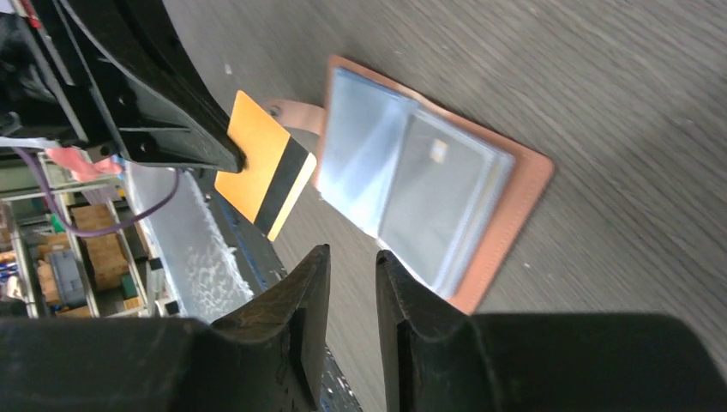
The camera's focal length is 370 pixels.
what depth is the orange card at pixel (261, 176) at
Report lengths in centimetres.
21.0 centimetres
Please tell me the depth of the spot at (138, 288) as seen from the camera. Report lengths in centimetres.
345.8 centimetres
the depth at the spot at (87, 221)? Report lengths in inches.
145.2 inches
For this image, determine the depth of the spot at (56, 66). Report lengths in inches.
7.7 inches
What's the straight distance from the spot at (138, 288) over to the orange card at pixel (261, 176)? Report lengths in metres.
3.899 metres
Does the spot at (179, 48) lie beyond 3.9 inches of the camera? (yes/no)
yes
